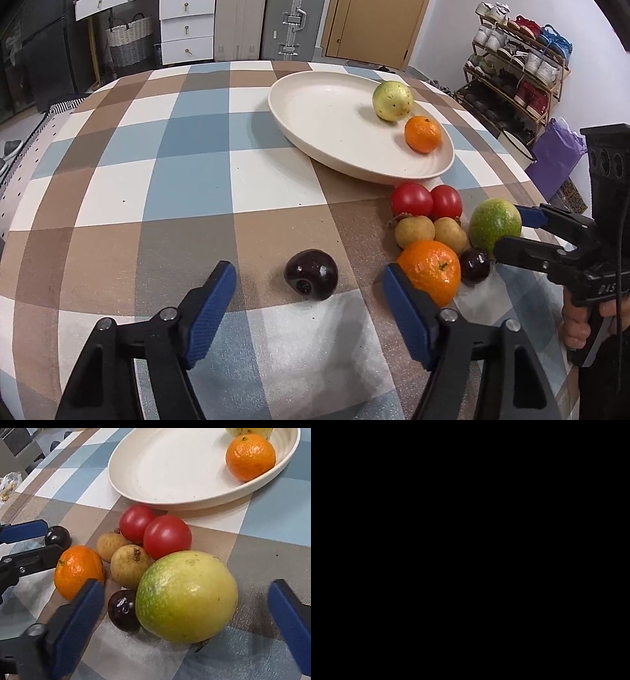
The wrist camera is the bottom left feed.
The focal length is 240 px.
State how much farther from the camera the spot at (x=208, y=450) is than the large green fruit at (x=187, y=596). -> 12.8 centimeters
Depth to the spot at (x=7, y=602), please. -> 22.9 centimeters
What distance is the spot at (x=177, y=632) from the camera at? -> 10.8 centimeters
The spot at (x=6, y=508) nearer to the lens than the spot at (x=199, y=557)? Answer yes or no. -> No
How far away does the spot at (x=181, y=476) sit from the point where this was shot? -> 22.4 centimeters
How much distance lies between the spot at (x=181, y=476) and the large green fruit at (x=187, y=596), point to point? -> 15.5 centimeters
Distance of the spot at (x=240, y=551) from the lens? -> 15.7 centimeters
